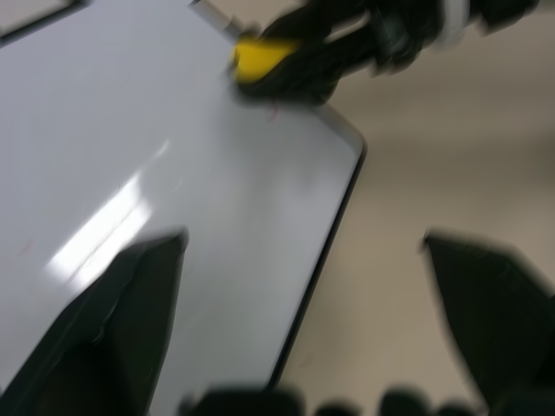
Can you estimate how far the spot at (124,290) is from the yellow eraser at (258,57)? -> 18.0 cm
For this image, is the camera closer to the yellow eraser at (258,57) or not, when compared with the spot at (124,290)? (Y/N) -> N
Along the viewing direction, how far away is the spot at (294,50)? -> 20.4 cm
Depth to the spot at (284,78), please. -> 20.6 cm
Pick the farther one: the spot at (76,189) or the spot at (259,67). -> the spot at (259,67)
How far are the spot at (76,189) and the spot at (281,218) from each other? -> 11.0 cm
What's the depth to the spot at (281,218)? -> 21.9 cm
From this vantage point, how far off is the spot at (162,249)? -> 8.5 cm
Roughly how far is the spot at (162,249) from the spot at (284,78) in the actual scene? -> 15.1 cm
